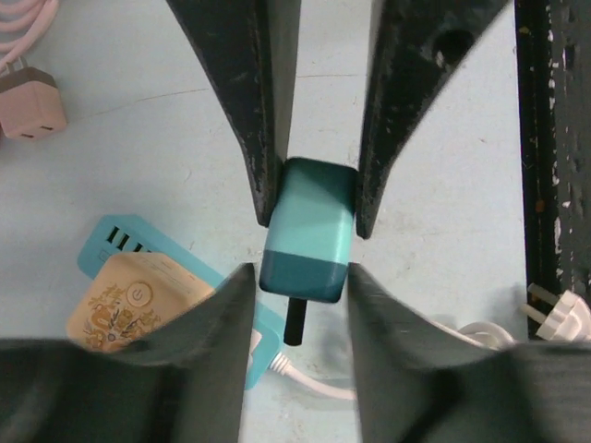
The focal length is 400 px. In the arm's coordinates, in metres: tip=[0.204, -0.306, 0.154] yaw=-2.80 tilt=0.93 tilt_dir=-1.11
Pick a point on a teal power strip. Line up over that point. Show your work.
Teal power strip: pixel (124, 234)
Spot straight below the gripper: (301, 269)
Error right in the picture ≈ -0.147 m
Error up in the picture ≈ 0.014 m
Picture right, in the arm's axes = (cos(yaw), sin(yaw)) = (cos(-2.80), sin(-2.80)) = (-0.942, -0.335)
Picture up, in the arm's axes = (-sin(yaw), cos(yaw)) = (0.335, -0.942)
Move = error right × picture right + error up × picture up = -0.147 × (-0.942, -0.335) + 0.014 × (0.335, -0.942) = (0.143, 0.036) m
New position = tip + move = (0.204, -0.306) + (0.143, 0.036) = (0.347, -0.270) m
Length of the move = √(0.143² + 0.036²) = 0.147 m
Lined up before the move (within 0.02 m)? 0.147 ≥ 0.02, so no
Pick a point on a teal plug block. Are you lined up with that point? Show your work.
Teal plug block: pixel (306, 257)
Spot straight below the gripper: (301, 269)
Error right in the picture ≈ 0.006 m
Error up in the picture ≈ 0.006 m
Picture right, in the arm's axes = (cos(yaw), sin(yaw)) = (cos(-2.80), sin(-2.80)) = (-0.942, -0.335)
Picture up, in the arm's axes = (-sin(yaw), cos(yaw)) = (0.335, -0.942)
Move = error right × picture right + error up × picture up = 0.006 × (-0.942, -0.335) + 0.006 × (0.335, -0.942) = (-0.004, -0.008) m
New position = tip + move = (0.204, -0.306) + (-0.004, -0.008) = (0.200, -0.314) m
Length of the move = √((-0.004)² + (-0.008)²) = 0.009 m
Lined up (within 0.02 m)? 0.009 < 0.02, so yes
